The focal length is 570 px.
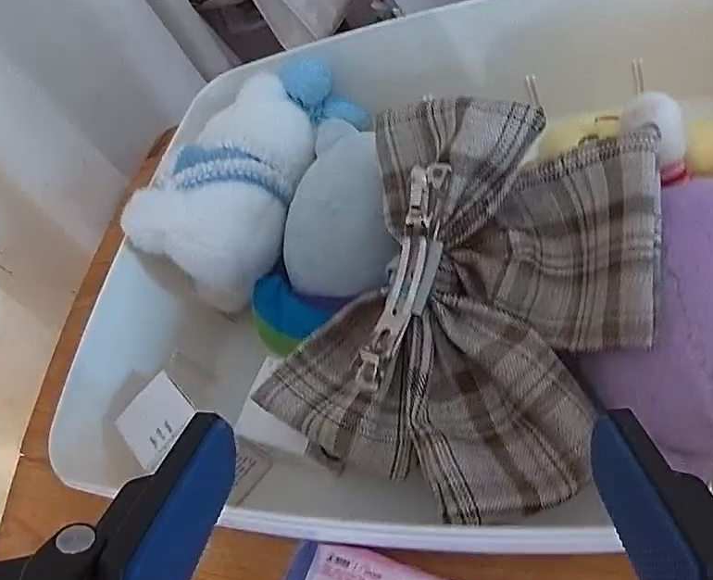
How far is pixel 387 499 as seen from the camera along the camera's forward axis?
22.5 cm

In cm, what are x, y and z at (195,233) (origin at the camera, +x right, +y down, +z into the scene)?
(-7.1, -2.4, 24.4)

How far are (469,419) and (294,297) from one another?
0.100 meters

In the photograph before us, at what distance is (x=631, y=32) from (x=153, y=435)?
28.8cm

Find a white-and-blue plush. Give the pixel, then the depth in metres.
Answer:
(222, 197), 0.247 metres

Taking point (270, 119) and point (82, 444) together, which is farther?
point (270, 119)

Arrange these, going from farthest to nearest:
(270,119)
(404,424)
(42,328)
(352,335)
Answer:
1. (42,328)
2. (270,119)
3. (352,335)
4. (404,424)

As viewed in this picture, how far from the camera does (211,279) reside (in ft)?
0.830

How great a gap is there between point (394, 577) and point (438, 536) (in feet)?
0.245

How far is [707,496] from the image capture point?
7.5 centimetres

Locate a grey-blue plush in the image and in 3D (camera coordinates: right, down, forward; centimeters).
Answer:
(333,216), at (-1.0, -3.1, 23.9)

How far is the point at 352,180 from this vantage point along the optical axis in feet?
0.787

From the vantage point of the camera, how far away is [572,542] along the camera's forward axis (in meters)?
0.114

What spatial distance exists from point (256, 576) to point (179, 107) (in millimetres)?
505

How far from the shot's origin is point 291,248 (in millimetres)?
254

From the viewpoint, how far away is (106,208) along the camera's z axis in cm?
48.7

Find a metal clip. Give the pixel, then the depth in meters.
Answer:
(416, 274), 0.192 meters

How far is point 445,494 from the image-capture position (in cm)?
15.6

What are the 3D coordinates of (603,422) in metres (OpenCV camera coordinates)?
(0.047, 0.026, 0.101)

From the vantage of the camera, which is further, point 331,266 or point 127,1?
point 127,1
